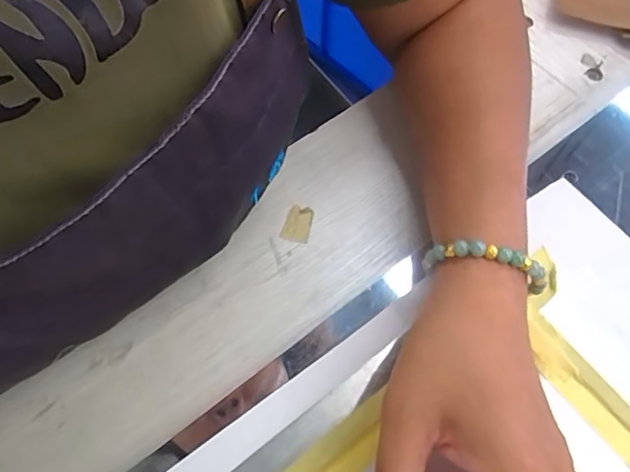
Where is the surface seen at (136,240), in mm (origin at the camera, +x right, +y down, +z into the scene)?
(-80, 2, 236)

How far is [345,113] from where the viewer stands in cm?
38.4

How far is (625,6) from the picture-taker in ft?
1.42

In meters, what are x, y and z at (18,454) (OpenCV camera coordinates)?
(-0.158, 0.117, 0.282)

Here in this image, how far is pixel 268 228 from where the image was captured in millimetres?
344

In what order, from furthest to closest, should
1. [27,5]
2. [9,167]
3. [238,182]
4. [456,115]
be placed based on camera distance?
1. [456,115]
2. [238,182]
3. [9,167]
4. [27,5]

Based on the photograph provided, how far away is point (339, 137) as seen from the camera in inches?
14.87

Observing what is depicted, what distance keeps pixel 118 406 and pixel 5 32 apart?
199mm

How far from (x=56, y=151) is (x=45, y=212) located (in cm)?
2.6

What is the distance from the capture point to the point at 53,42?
192mm

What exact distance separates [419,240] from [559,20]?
9.30 inches

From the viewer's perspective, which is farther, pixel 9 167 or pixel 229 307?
pixel 229 307

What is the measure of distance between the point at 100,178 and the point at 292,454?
0.532ft

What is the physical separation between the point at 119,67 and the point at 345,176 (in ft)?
0.60

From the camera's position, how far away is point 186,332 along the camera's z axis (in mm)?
312

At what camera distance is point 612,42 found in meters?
0.42

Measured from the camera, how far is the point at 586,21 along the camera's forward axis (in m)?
0.43

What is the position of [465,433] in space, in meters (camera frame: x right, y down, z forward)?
(0.059, 0.077, 0.212)

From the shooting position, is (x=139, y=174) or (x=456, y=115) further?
(x=456, y=115)

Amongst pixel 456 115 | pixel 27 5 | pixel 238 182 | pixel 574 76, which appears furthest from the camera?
pixel 574 76

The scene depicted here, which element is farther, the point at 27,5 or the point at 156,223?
the point at 156,223

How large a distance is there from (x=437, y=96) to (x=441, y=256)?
0.353ft

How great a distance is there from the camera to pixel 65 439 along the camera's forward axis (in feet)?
0.94
